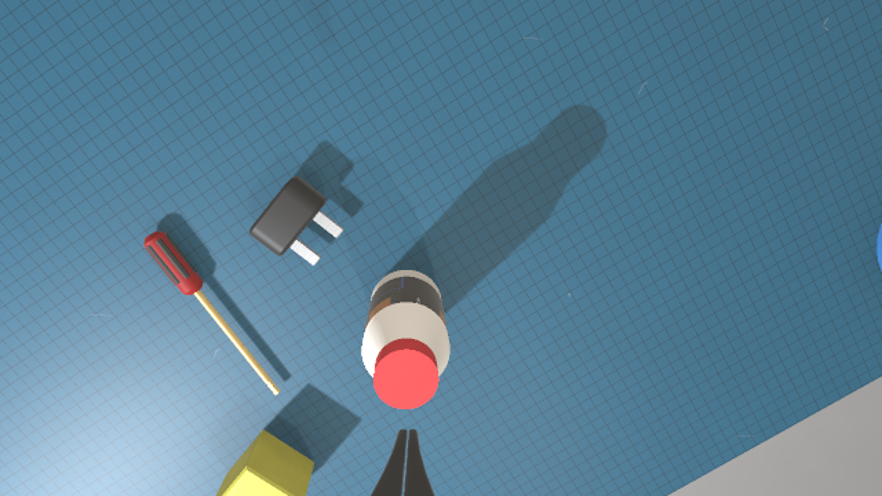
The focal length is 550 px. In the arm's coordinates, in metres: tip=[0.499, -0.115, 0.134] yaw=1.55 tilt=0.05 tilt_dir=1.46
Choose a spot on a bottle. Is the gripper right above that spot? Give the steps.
Bottle: at (405, 339)
Going straight down, the gripper lands at: (407, 327)
Offset right in the image ≈ -0.001 m
Offset up in the image ≈ -0.002 m
Image right, in the arm's axes = (cos(yaw), sin(yaw)) = (cos(1.55), sin(1.55)) = (0.021, 1.000)
Image up, in the arm's axes = (-sin(yaw), cos(yaw)) = (-1.000, 0.021)
Move = offset right × image right + offset up × image up = -0.001 × (0.021, 1.000) + (-0.002) × (-1.000, 0.021) = (0.002, -0.001) m
Goal = tip + move = (0.499, -0.115) + (0.002, -0.001) = (0.501, -0.116) m
Distance to move = √(0.002² + (-0.001)²) = 0.002 m
Lined up (within 0.02 m)? 0.002 < 0.02, so yes
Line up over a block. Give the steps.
Block: at (268, 470)
Going straight down, the gripper lands at: (407, 327)
Offset right in the image ≈ -0.088 m
Offset up in the image ≈ -0.111 m
Image right, in the arm's axes = (cos(yaw), sin(yaw)) = (cos(1.55), sin(1.55)) = (0.021, 1.000)
Image up, in the arm's axes = (-sin(yaw), cos(yaw)) = (-1.000, 0.021)
Move = offset right × image right + offset up × image up = -0.088 × (0.021, 1.000) + (-0.111) × (-1.000, 0.021) = (0.109, -0.090) m
Goal = tip + move = (0.499, -0.115) + (0.109, -0.090) = (0.608, -0.205) m
Distance to move = √(0.109² + (-0.090)²) = 0.141 m
Already lined up (within 0.02 m)? 0.141 ≥ 0.02, so no
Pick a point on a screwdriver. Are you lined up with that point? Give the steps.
Screwdriver: at (192, 285)
Going straight down, the gripper lands at: (407, 327)
Offset right in the image ≈ -0.128 m
Offset up in the image ≈ 0.002 m
Image right, in the arm's axes = (cos(yaw), sin(yaw)) = (cos(1.55), sin(1.55)) = (0.021, 1.000)
Image up, in the arm's axes = (-sin(yaw), cos(yaw)) = (-1.000, 0.021)
Move = offset right × image right + offset up × image up = -0.128 × (0.021, 1.000) + 0.002 × (-1.000, 0.021) = (-0.005, -0.128) m
Goal = tip + move = (0.499, -0.115) + (-0.005, -0.128) = (0.494, -0.243) m
Distance to move = √((-0.005)² + (-0.128)²) = 0.128 m
Lined up (within 0.02 m)? 0.128 ≥ 0.02, so no
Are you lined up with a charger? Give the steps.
Charger: at (292, 219)
Going straight down, the gripper lands at: (407, 327)
Offset right in the image ≈ -0.064 m
Offset up in the image ≈ 0.044 m
Image right, in the arm's axes = (cos(yaw), sin(yaw)) = (cos(1.55), sin(1.55)) = (0.021, 1.000)
Image up, in the arm's axes = (-sin(yaw), cos(yaw)) = (-1.000, 0.021)
Move = offset right × image right + offset up × image up = -0.064 × (0.021, 1.000) + 0.044 × (-1.000, 0.021) = (-0.045, -0.063) m
Goal = tip + move = (0.499, -0.115) + (-0.045, -0.063) = (0.454, -0.178) m
Distance to move = √((-0.045)² + (-0.063)²) = 0.077 m
Lined up (within 0.02 m)? 0.077 ≥ 0.02, so no
